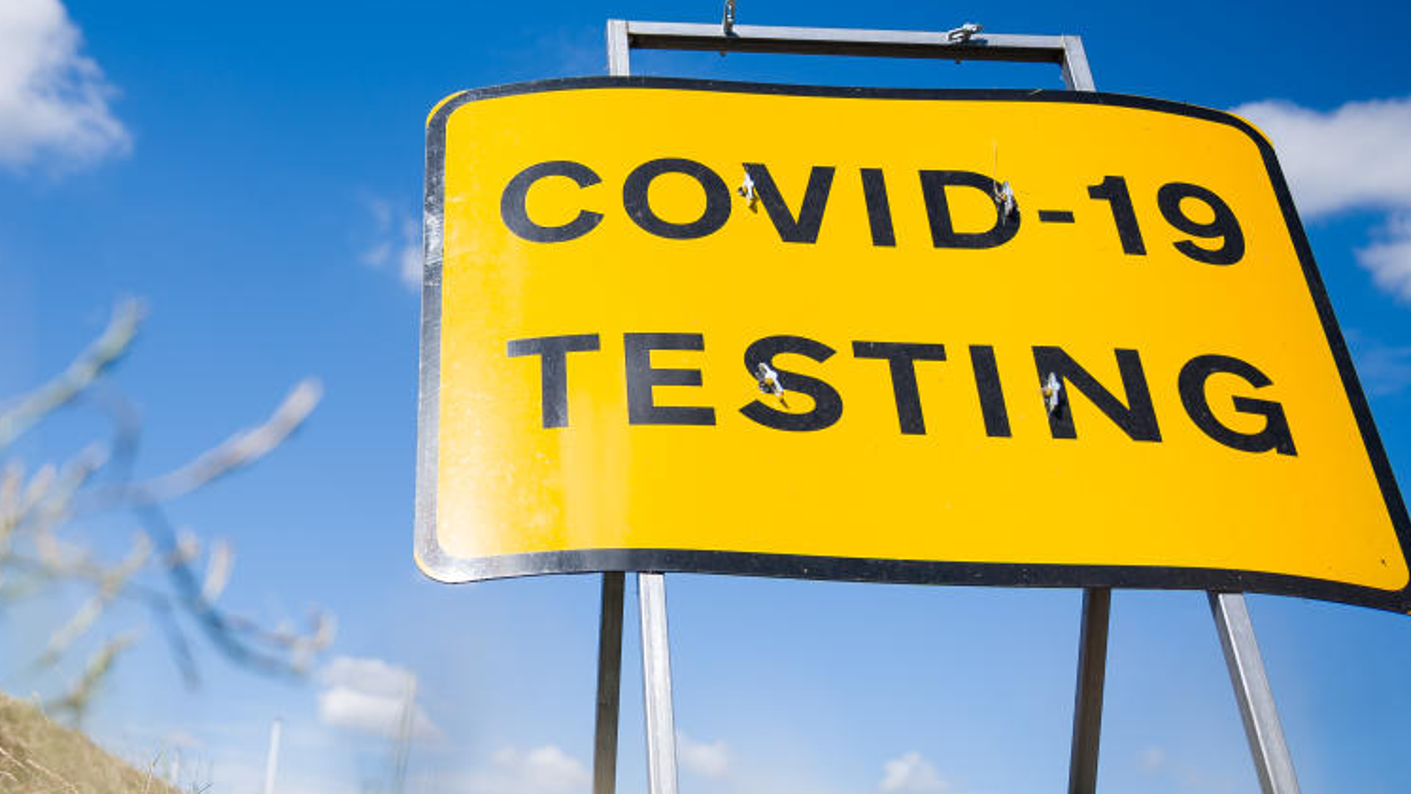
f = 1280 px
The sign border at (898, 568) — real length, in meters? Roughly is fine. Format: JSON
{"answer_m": 1.1}
